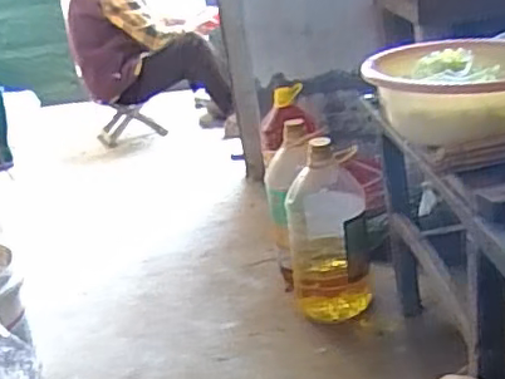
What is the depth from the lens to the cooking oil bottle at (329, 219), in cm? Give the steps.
Edge pixels: (319, 137), (334, 324)
Physical span across the line of sight: about 38.7 cm
Span in the image = sqrt((334 - 319)^2 + (324 - 137)^2) = 188 px
Focal length: about 730 px
Depth = focal length * physical span / span in the image = 730 * 38.7 / 188 = 150.3 cm
